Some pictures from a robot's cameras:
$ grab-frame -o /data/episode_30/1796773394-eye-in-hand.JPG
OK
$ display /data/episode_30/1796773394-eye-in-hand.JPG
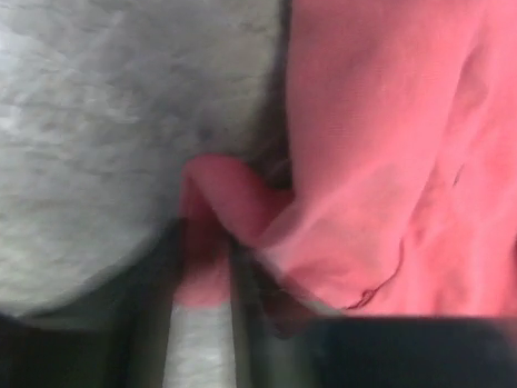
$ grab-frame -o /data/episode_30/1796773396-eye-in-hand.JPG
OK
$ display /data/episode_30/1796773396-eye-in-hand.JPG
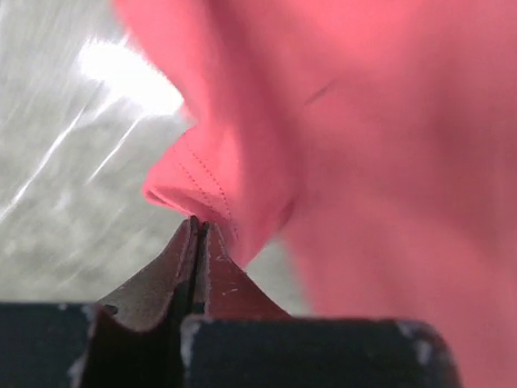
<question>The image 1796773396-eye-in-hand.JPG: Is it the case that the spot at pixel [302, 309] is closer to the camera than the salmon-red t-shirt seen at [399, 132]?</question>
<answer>No</answer>
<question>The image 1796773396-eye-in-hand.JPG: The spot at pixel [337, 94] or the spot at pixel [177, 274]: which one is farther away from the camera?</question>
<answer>The spot at pixel [337, 94]</answer>
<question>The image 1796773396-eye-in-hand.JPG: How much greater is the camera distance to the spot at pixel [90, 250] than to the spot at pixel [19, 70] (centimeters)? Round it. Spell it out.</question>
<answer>Four centimetres</answer>
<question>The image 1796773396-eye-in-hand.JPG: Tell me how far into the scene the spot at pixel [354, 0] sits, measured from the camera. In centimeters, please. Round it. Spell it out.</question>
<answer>Twenty centimetres</answer>
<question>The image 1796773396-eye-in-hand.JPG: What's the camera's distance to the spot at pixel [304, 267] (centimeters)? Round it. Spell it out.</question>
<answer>Twenty-six centimetres</answer>
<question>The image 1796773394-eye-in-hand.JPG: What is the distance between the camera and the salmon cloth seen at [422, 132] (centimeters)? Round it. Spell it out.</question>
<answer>Thirteen centimetres</answer>
